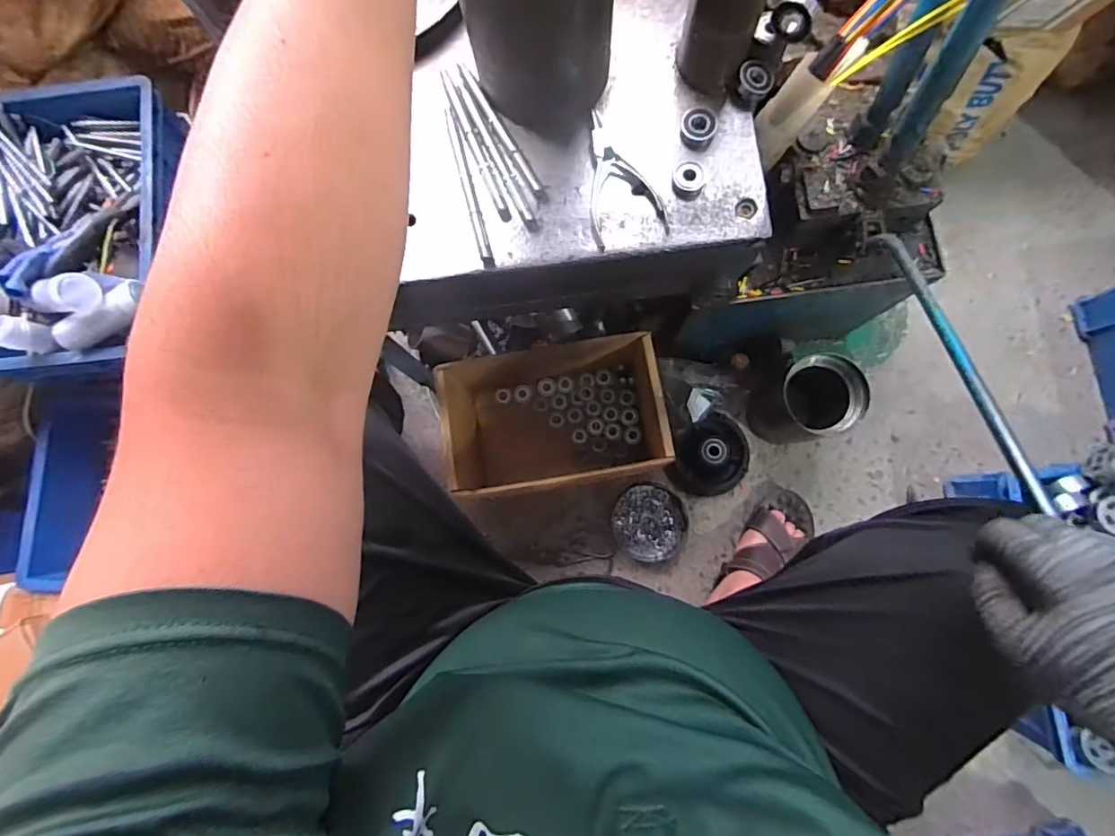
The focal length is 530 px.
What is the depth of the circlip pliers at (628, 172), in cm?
50.6
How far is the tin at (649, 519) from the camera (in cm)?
89.1
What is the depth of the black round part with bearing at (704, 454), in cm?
87.3
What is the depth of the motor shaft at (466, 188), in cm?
51.3
